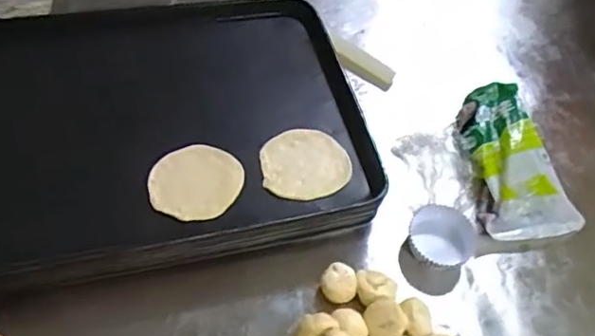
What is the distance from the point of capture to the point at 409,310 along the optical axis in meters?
0.637

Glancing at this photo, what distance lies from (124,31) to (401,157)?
434 millimetres

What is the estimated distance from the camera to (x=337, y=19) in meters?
0.979

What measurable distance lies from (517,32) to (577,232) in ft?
1.336

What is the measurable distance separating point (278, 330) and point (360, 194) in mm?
200

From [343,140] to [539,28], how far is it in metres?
0.502

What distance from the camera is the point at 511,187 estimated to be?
75.7 cm

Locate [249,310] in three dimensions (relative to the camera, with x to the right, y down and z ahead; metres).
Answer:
(-0.055, 0.165, 0.646)

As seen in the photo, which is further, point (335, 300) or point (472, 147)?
point (472, 147)

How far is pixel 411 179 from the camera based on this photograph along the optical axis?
807 mm

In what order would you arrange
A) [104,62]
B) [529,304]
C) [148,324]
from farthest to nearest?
[104,62]
[529,304]
[148,324]

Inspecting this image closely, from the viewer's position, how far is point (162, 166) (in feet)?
2.281

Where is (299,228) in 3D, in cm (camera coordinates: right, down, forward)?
(0.3, 7.2, 67.0)

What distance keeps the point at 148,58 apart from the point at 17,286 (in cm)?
35.0

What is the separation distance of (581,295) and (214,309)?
46.2 centimetres

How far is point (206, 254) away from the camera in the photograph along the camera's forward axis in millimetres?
656

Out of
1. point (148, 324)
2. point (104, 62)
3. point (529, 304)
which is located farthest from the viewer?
point (104, 62)

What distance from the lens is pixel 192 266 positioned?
68.9 cm

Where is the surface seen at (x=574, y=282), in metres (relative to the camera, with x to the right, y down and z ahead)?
(0.359, 0.148, 0.718)

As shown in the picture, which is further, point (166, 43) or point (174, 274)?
point (166, 43)

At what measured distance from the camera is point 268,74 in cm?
80.3

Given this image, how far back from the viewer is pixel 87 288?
62.9 centimetres

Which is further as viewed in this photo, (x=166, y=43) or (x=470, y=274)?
(x=166, y=43)
